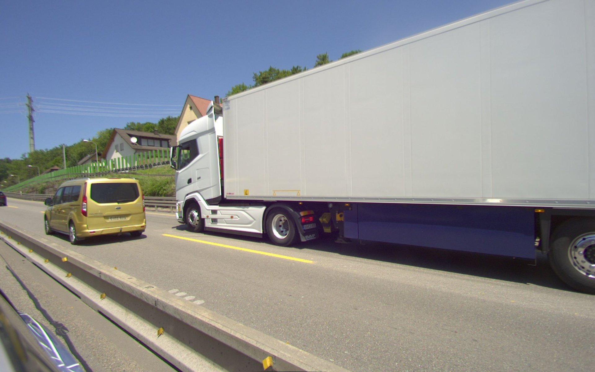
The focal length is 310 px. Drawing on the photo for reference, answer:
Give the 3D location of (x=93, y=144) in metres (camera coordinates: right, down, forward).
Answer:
(-33.59, -6.65, 52.02)

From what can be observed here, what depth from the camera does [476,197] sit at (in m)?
4.74

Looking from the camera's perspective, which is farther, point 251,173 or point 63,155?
point 63,155

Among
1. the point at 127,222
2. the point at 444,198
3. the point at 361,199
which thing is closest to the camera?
the point at 444,198

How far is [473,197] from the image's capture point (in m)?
4.76

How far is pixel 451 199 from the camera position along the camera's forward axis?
498 cm

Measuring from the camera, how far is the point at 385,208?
7.93 meters

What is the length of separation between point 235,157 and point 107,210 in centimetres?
334

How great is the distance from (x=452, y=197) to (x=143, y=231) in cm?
687

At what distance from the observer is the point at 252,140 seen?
8.82m

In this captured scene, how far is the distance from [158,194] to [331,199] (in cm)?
458

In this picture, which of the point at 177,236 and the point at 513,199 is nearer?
the point at 513,199

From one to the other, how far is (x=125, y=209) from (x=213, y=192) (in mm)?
2623

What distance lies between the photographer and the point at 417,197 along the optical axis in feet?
17.5

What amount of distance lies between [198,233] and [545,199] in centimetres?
906

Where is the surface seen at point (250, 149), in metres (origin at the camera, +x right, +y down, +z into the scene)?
(-1.20, -0.96, 8.74)

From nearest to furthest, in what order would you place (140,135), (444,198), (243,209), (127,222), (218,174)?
(444,198) < (127,222) < (243,209) < (218,174) < (140,135)

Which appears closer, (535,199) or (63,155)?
(535,199)

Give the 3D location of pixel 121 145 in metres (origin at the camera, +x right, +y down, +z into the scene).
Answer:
(-31.91, -7.07, 57.62)

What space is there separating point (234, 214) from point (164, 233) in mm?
1868

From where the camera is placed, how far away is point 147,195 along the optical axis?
325 inches

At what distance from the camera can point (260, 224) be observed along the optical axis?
796 centimetres

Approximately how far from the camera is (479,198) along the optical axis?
4.72 meters
